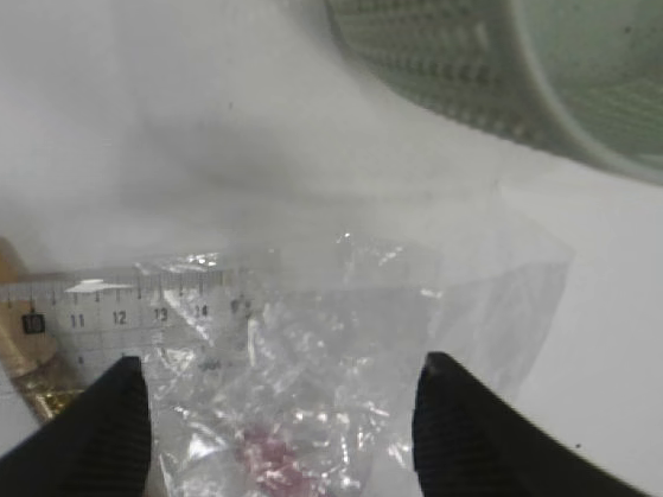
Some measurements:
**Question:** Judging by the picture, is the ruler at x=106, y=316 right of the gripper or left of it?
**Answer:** Left

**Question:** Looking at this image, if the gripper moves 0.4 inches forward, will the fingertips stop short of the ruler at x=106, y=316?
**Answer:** Yes

